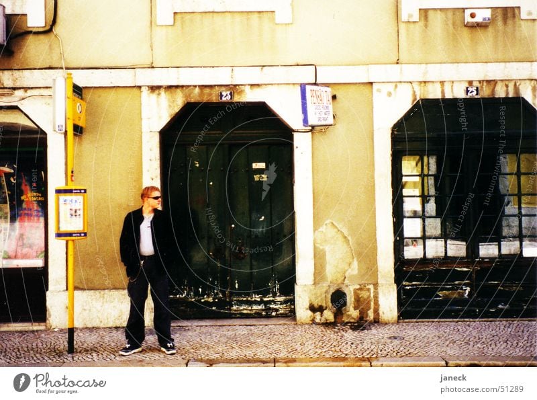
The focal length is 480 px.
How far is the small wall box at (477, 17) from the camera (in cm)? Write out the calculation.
Endpoints: (464, 17), (491, 17)
True size ~ 40.3 cm
Size in the image = 491 - 464 = 27 px
Distance = focal length * true size / size in the image = 480 * 40.3 / 27 = 716.4 cm
